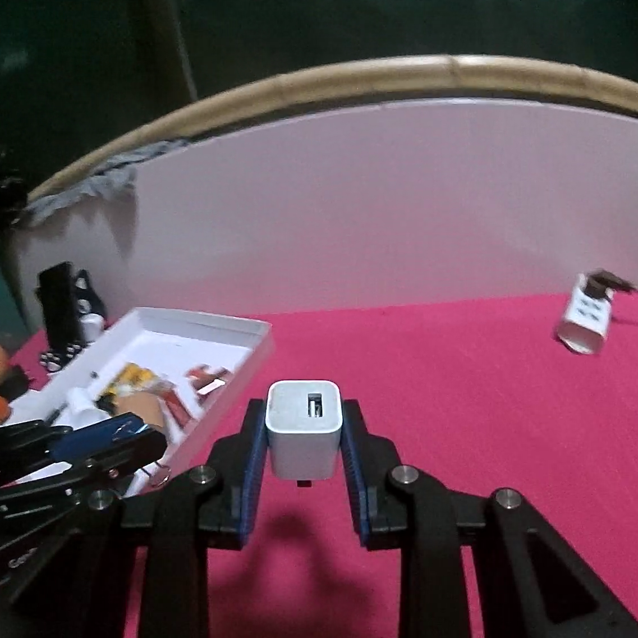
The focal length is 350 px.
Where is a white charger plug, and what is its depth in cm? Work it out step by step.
Location: (304, 413)
Edge pixels: (267, 430), (340, 431)
Span in the image = sqrt((340 - 267)^2 + (431 - 430)^2) = 73 px
Actual span: about 2.3 cm
Depth = focal length * actual span / span in the image = 350 * 2.3 / 73 = 11.0 cm
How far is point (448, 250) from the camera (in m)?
0.383
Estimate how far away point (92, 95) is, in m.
0.451
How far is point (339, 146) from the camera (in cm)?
34.8
